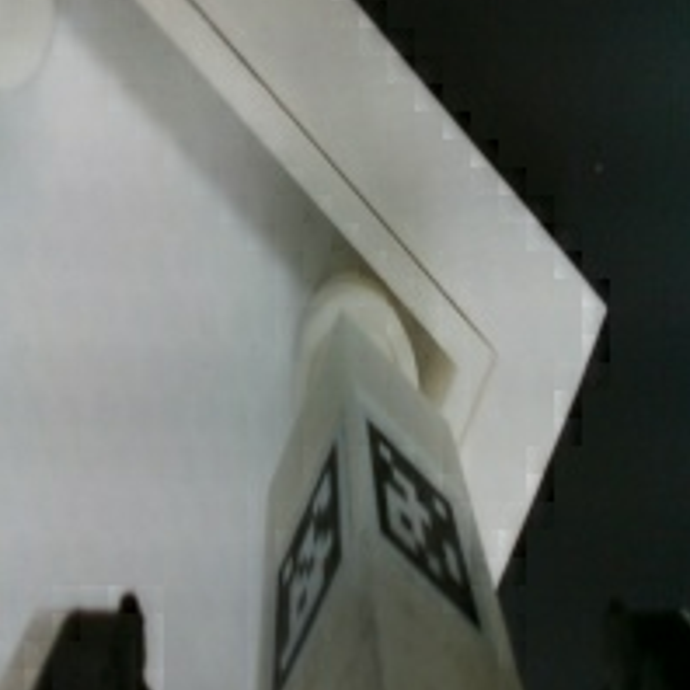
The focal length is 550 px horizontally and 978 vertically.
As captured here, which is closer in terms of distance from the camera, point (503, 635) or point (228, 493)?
point (503, 635)

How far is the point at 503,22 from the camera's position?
15.6 cm

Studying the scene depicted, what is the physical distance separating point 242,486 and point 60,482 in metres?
0.053

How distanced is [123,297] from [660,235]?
15.7 centimetres

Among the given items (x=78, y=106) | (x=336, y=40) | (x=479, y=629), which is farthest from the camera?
(x=78, y=106)

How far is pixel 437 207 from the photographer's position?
0.133 meters

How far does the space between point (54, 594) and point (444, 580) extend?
0.133m

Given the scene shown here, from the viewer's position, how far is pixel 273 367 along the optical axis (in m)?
0.161

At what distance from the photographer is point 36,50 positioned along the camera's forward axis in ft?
0.471

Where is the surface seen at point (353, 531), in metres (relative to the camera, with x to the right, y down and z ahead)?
(0.001, 0.015, 0.079)

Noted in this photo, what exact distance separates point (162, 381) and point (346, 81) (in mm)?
75

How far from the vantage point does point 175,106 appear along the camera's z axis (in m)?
0.152

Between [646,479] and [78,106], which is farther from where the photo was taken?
[646,479]

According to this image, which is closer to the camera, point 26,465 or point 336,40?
point 336,40

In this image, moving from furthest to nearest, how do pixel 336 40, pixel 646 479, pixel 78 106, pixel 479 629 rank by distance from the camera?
pixel 646 479
pixel 78 106
pixel 336 40
pixel 479 629

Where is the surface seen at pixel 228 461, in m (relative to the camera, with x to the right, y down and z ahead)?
(-0.035, 0.020, 0.163)

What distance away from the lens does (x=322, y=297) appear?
149 millimetres

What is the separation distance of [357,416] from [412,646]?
0.031 metres

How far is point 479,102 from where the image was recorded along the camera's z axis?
0.158 m

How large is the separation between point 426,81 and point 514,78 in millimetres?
25

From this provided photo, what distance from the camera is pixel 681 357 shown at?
169 mm

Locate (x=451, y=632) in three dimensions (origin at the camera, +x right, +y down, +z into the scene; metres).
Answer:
(0.015, 0.023, 0.077)

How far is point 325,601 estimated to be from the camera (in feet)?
0.261
